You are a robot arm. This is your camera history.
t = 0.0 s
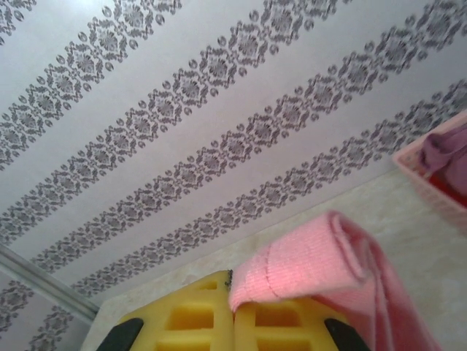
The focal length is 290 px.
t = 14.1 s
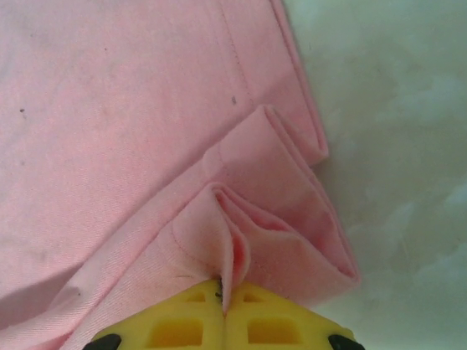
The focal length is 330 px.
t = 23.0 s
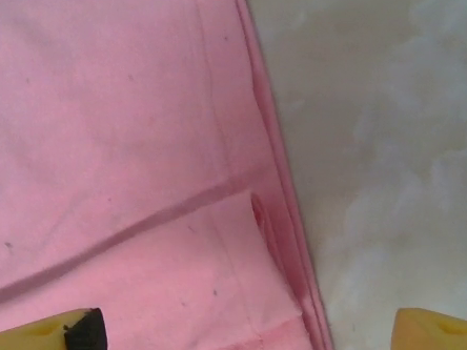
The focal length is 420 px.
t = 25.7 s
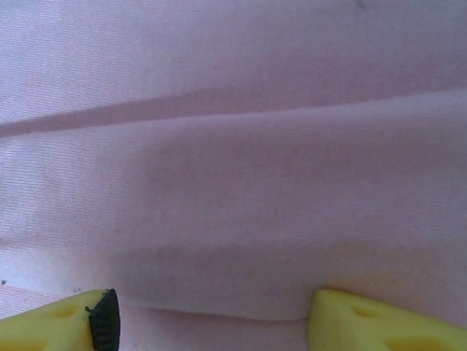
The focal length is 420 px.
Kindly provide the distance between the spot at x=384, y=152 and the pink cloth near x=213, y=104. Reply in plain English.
The Euclidean distance from the spot at x=384, y=152 to the pink cloth near x=213, y=104 measures 0.040 m.

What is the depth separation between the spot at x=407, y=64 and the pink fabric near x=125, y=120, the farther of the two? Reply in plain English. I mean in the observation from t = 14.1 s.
The front-to-back separation from the spot at x=407, y=64 back to the pink fabric near x=125, y=120 is 0.038 m.

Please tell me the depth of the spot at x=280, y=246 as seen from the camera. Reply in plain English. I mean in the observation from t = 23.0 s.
Seen from the camera, the spot at x=280, y=246 lies at a depth of 0.150 m.

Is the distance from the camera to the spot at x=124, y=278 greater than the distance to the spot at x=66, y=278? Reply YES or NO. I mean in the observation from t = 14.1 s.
NO.

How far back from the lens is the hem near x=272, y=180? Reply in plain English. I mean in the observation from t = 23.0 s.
The camera sees the hem near x=272, y=180 at a depth of 0.154 m.

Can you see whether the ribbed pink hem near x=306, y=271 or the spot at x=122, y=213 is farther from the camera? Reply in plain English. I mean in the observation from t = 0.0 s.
Depth comparison of the ribbed pink hem near x=306, y=271 and the spot at x=122, y=213: the farther is the spot at x=122, y=213.

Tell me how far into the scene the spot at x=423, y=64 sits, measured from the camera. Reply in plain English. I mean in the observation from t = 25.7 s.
The depth of the spot at x=423, y=64 is 0.088 m.

